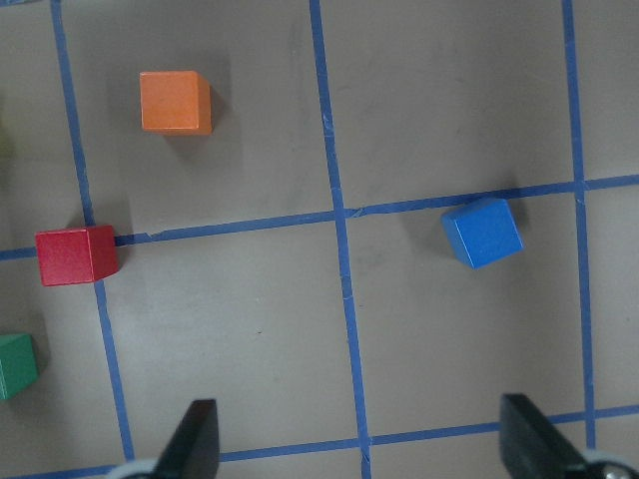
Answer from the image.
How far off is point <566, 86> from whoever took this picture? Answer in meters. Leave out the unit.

0.443

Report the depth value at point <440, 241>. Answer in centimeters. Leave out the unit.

46.0

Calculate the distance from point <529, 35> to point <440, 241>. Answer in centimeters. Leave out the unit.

21.2

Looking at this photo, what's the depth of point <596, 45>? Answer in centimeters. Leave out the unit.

43.9

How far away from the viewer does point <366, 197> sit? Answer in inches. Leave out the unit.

17.9

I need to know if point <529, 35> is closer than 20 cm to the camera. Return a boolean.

false

